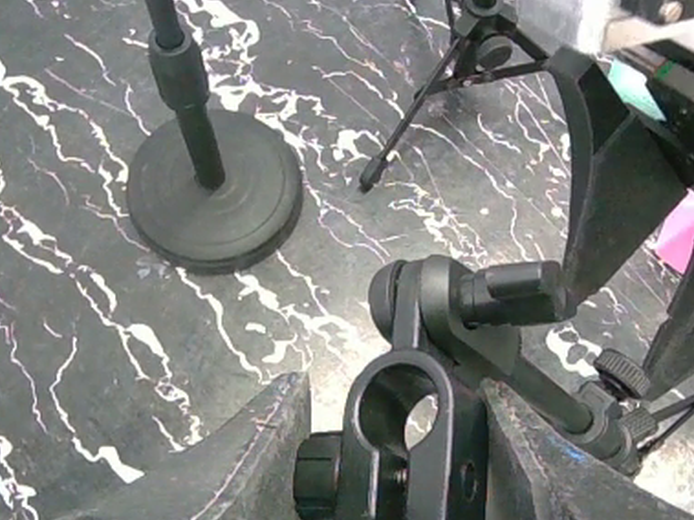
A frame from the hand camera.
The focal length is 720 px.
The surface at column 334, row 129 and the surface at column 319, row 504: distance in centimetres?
roughly 38.9 centimeters
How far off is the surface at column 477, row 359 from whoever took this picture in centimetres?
roughly 13.9 centimeters
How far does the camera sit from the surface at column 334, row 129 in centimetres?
roughly 49.2 centimeters
